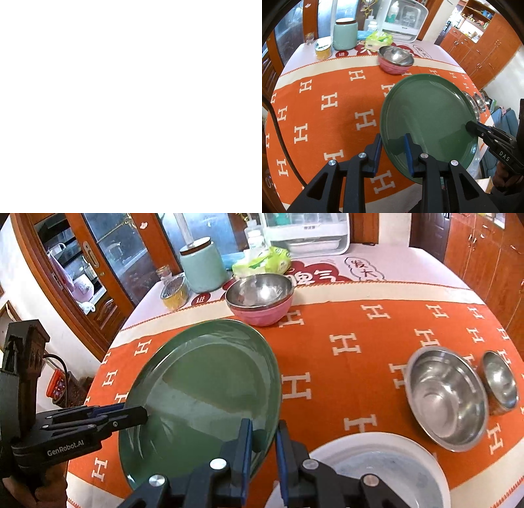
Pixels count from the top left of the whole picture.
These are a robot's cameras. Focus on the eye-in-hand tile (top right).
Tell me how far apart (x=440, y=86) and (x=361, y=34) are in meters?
0.476

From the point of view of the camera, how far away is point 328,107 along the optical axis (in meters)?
0.215

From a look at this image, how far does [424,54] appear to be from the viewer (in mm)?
507

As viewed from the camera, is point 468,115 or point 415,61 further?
point 415,61

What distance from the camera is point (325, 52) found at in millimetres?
265

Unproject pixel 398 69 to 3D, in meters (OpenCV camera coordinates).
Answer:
(0.019, -0.125, 0.286)

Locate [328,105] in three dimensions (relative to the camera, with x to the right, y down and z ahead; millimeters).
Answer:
(-161, -15, 216)

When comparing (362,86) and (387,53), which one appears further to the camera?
(387,53)

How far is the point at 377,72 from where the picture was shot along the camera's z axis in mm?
317

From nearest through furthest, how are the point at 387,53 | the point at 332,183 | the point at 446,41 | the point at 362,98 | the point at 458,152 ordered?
the point at 332,183, the point at 458,152, the point at 362,98, the point at 387,53, the point at 446,41

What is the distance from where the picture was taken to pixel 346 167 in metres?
0.067

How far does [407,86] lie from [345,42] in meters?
0.353

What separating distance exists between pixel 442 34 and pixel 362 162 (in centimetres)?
333.7

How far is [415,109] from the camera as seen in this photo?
0.146 m

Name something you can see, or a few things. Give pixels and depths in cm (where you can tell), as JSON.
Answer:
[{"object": "large green plate", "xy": [427, 118], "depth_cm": 14.6}, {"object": "yellow tin", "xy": [323, 49], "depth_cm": 25.0}, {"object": "green wipes pack", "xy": [379, 40], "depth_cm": 33.6}, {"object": "mint jar", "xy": [345, 36], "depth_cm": 28.0}, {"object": "small glass jar", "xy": [309, 38]}]

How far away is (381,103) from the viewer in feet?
0.861

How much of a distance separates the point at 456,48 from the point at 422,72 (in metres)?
2.023

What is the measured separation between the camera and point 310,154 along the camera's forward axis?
5.94 inches
